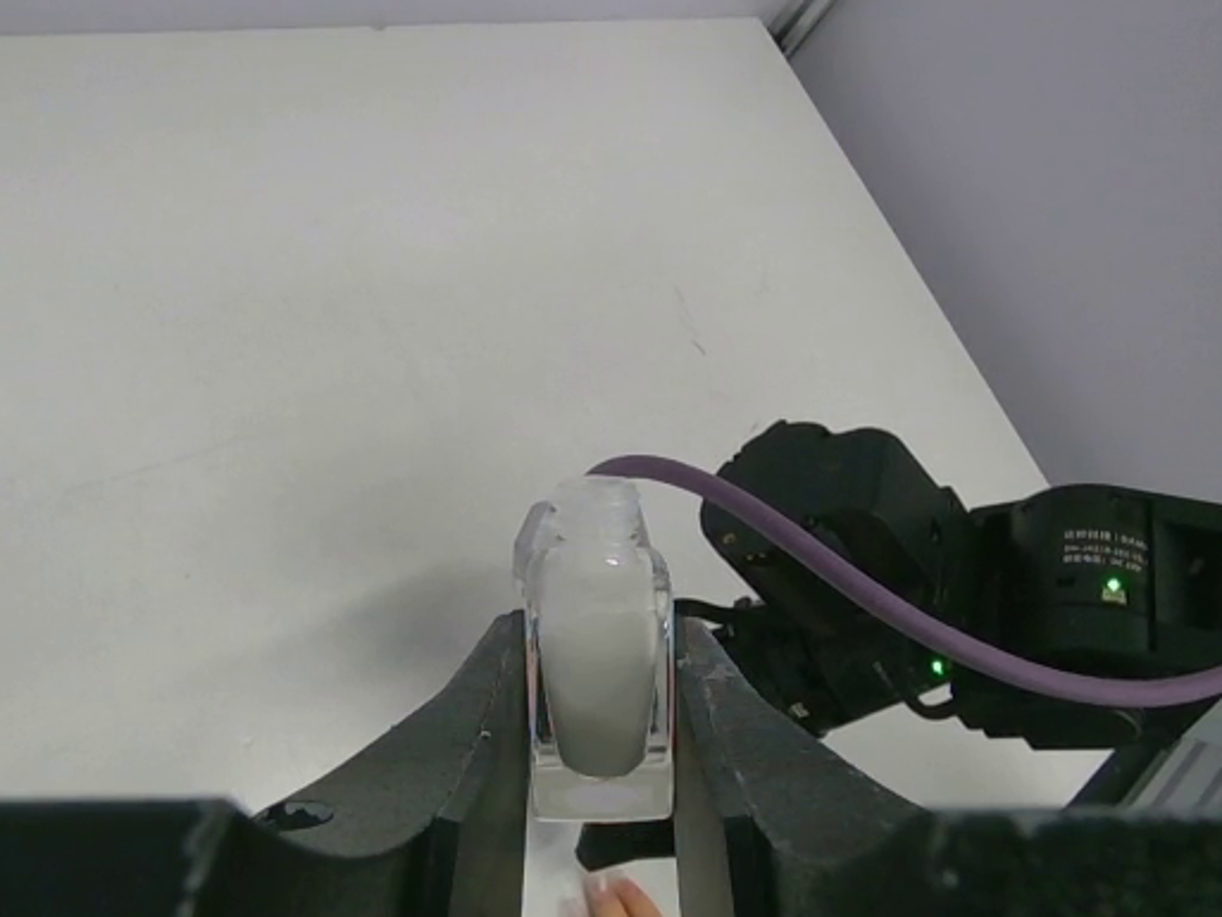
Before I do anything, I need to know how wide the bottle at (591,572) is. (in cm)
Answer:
Something like 1.9 centimeters.
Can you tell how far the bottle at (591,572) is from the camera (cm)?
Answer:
Somewhere near 12.3 centimeters.
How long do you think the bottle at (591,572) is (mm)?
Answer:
Around 49 millimeters long.
